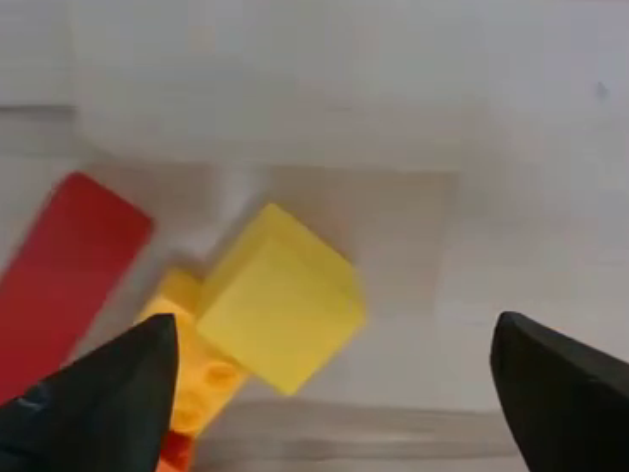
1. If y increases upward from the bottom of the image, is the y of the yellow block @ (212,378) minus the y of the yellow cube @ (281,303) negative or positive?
Negative.
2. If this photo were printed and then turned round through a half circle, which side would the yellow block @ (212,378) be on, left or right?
Right.
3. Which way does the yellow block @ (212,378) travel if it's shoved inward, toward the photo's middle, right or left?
Right.
